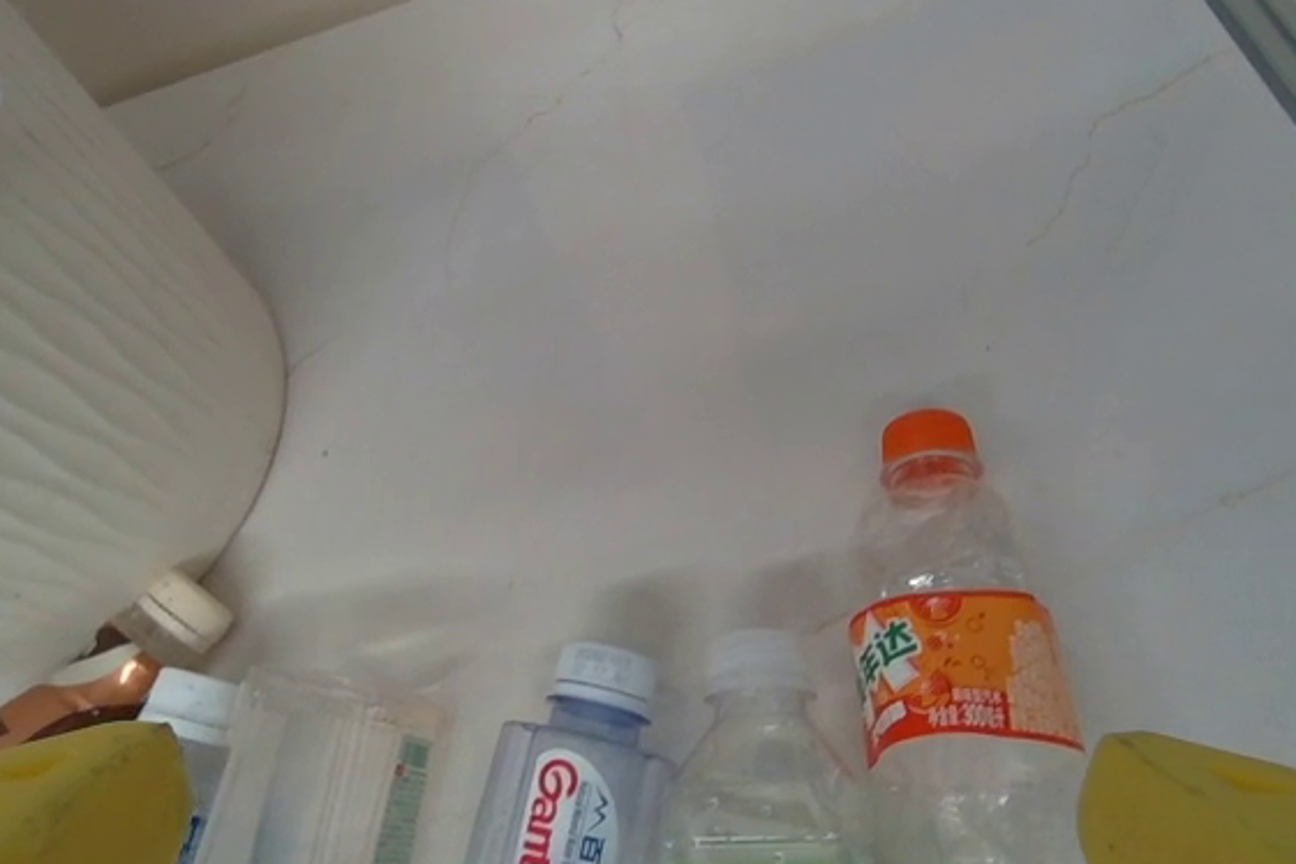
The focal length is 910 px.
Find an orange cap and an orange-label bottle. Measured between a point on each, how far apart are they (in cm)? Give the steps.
Orange cap: pixel (918, 433), depth ≈ 30.1 cm
Orange-label bottle: pixel (955, 664), depth ≈ 24.4 cm
Gap across the image ≈ 6.4 cm
Depth gap = 30.1 − 24.4 = 5.7 cm
Total distance = √(gap across the image² + depth gap²) = √(6.4² + 5.7²) = 8.6 cm
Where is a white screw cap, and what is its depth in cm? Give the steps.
Pixel: (601, 675)
Opposite edges: (557, 664), (653, 689)
Apparent size = √((653 − 557)² + (689 − 664)²) = 99 px
Real size ≈ 3.1 cm
Depth = focal length × real size / apparent size = 910 × 3.1 / 99 = 28.5 cm
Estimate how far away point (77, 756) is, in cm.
8.0
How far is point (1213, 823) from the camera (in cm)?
7.4
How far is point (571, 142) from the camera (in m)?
0.428
